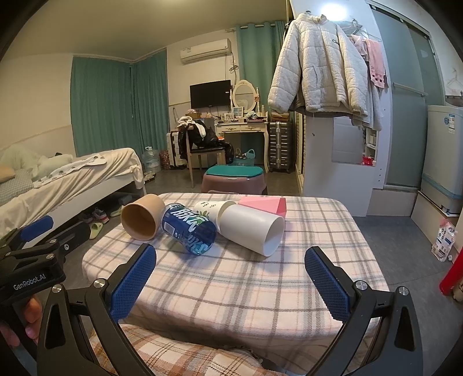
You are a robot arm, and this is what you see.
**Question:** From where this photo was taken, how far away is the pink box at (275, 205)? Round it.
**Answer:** 13 inches

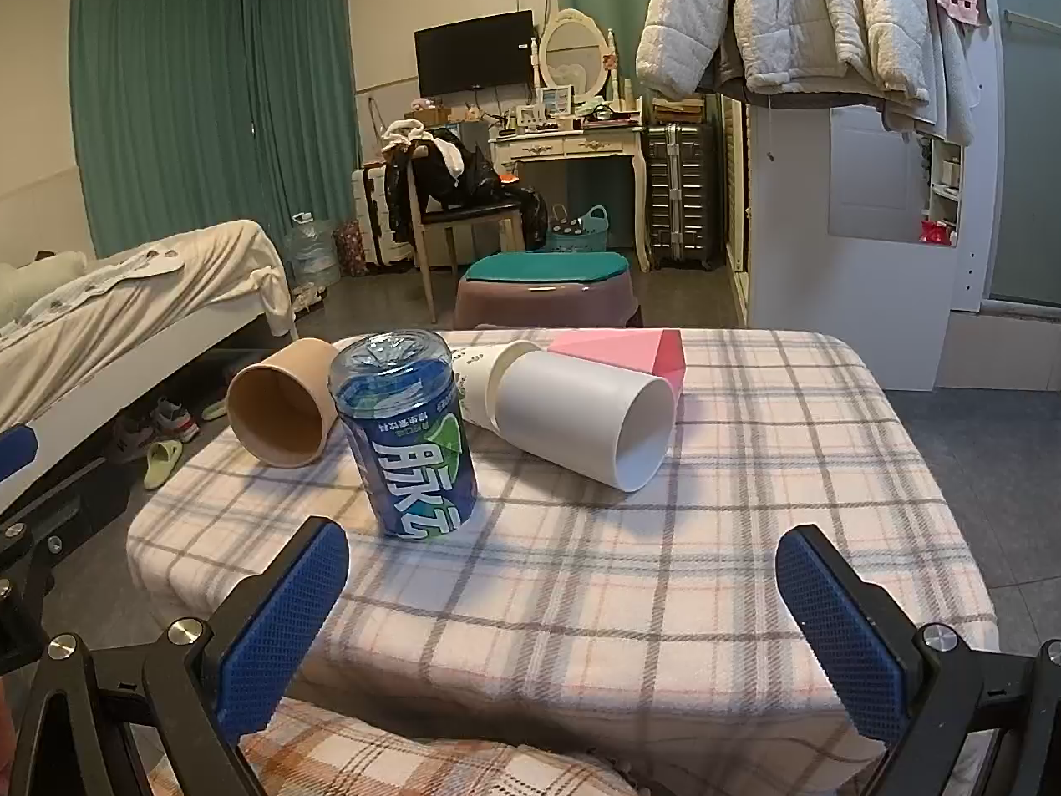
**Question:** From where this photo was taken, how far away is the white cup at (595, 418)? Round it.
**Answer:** 11 inches

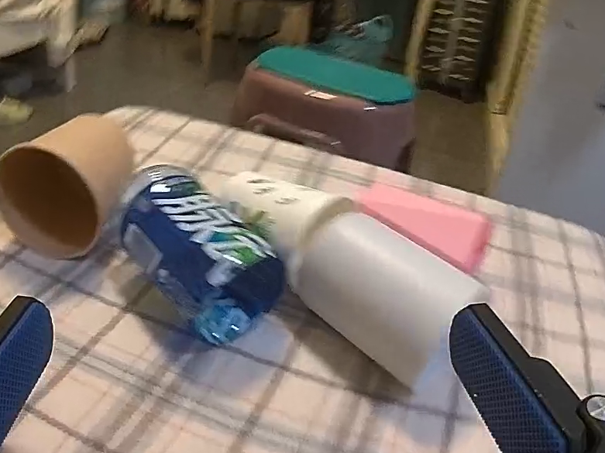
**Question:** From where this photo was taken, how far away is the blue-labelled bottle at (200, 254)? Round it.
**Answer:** 10 inches

